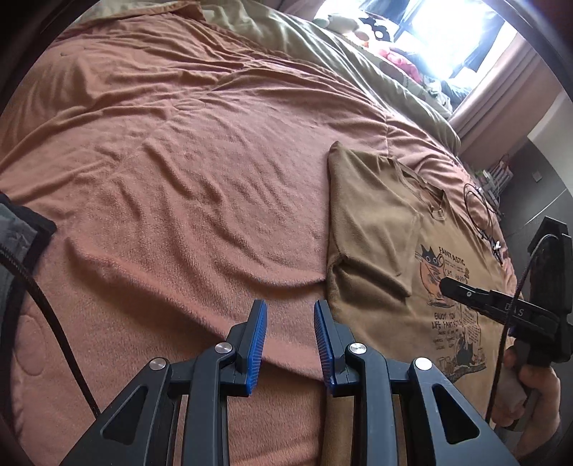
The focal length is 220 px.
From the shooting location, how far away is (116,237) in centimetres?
14.2

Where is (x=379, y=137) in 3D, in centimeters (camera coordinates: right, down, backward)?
(21.4, -25.9, -43.7)

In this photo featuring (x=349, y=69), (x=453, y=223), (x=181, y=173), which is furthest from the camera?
(x=349, y=69)

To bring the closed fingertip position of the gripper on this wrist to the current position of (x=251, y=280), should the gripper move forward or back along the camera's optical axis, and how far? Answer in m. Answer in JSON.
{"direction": "forward", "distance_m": 0.041}

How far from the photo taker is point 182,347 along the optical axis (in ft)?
0.409

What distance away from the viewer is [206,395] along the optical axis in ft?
0.171

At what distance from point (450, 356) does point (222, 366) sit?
0.289 m

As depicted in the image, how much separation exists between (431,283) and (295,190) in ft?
0.736

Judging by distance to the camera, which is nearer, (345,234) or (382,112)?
(345,234)

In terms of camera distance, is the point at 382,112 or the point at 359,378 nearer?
the point at 359,378

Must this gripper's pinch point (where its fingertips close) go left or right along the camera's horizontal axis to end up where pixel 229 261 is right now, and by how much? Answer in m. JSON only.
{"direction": "left", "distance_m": 0.047}

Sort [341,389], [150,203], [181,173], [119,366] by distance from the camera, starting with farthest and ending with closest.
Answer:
[181,173], [150,203], [119,366], [341,389]

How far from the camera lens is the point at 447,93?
1056mm

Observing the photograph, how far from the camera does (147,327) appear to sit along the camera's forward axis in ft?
0.395

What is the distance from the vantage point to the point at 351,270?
0.207 m

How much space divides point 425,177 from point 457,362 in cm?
43.0

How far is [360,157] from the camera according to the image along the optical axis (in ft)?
1.085

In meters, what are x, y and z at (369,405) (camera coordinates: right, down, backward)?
(0.022, 0.043, -0.047)

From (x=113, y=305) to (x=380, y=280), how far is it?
0.792ft

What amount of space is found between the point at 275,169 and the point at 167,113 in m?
0.188

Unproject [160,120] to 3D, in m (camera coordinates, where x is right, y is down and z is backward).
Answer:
(-0.175, -0.176, -0.229)

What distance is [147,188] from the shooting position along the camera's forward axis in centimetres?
17.5

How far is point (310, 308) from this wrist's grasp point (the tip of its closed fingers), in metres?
0.055

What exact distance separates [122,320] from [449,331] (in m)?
0.354

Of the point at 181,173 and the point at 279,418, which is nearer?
the point at 279,418

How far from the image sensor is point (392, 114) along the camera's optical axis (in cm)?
61.0

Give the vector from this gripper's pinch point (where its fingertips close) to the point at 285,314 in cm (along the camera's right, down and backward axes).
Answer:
(-0.2, 1.7, -3.8)
